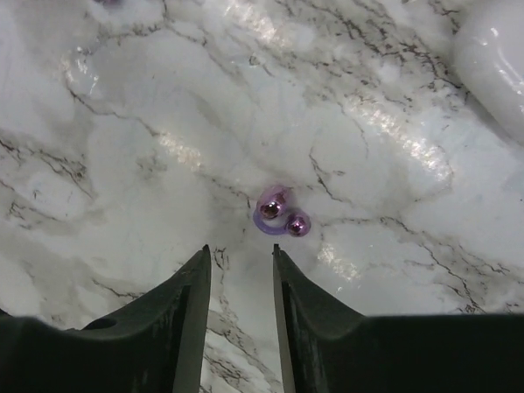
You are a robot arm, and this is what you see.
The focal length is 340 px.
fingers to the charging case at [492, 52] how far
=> approximately 12.6cm
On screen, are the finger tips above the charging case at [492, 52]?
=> no
